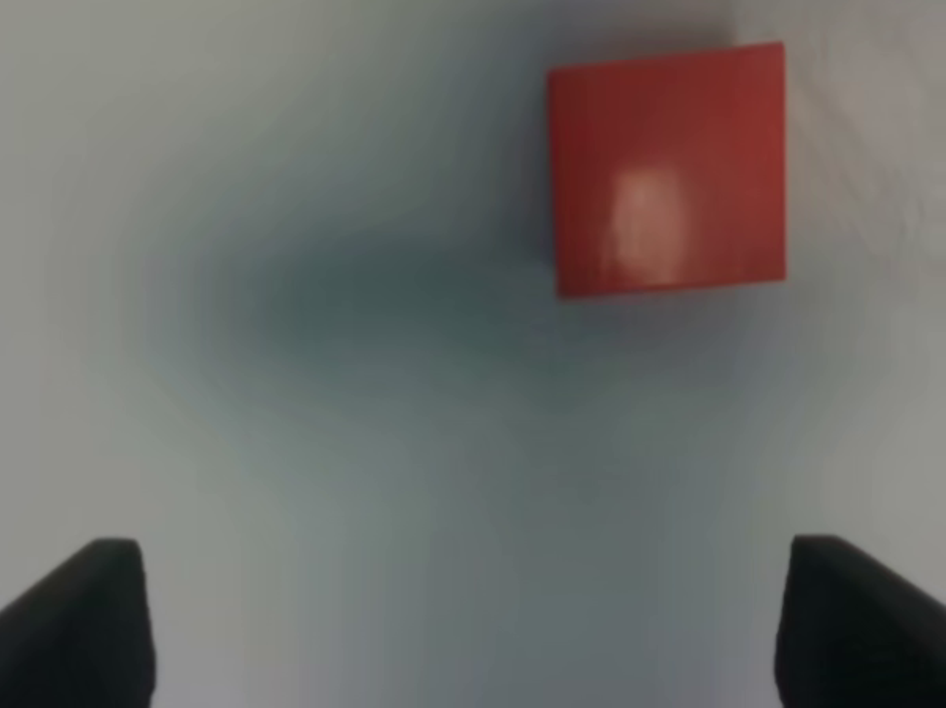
Is the red cube near (666, 170) right of the gripper or left of it?

I'd say right.

From the wrist camera's point of view, how high or low is the red cube near (666, 170) relative to the gripper's aim?

Roughly 1.4 inches up.

What is the projected distance from the fingertips to the red cube near (666, 170) along the approach direction?

2.6 inches forward.

